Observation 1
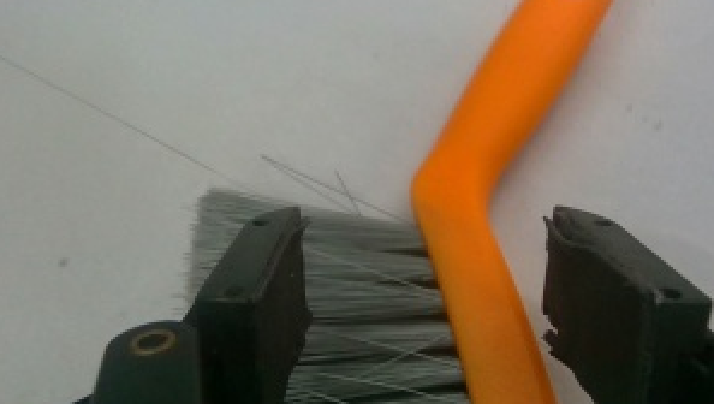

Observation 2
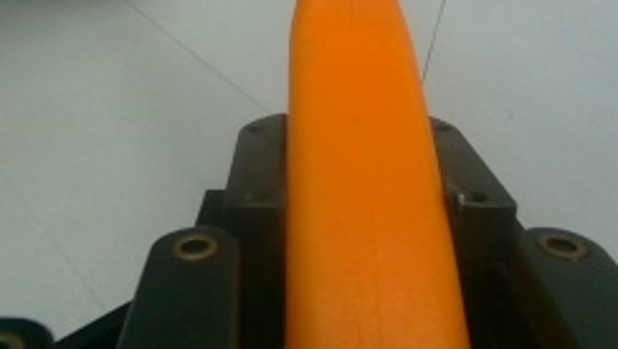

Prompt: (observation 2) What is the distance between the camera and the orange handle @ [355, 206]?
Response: 0.078 m.

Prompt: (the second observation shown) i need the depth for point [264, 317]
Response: 0.081 m.

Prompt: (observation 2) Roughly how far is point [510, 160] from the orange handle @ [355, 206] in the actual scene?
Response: 0.139 m.

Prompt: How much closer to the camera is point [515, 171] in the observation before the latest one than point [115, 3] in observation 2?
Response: 0.118 m.

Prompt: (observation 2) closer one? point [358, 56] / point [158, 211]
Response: Point [358, 56].

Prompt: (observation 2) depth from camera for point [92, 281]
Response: 0.189 m.

